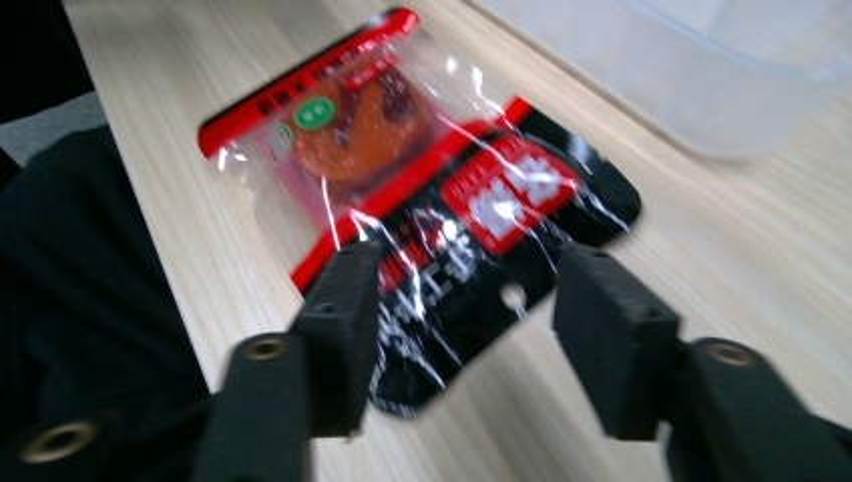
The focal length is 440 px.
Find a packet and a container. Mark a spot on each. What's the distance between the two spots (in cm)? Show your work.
Packet: pixel (427, 167), depth ≈ 16.6 cm
Container: pixel (726, 69), depth ≈ 12.5 cm
Difference across the image ≈ 8.9 cm
Depth difference = 16.6 - 12.5 = 4.1 cm
Straight-line distance = sqrt(difference across the image^2 + depth difference^2) = sqrt(8.9^2 + 4.1^2) = 9.8 cm
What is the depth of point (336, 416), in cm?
7.6
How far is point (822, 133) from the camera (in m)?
0.163
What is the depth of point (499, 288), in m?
0.150
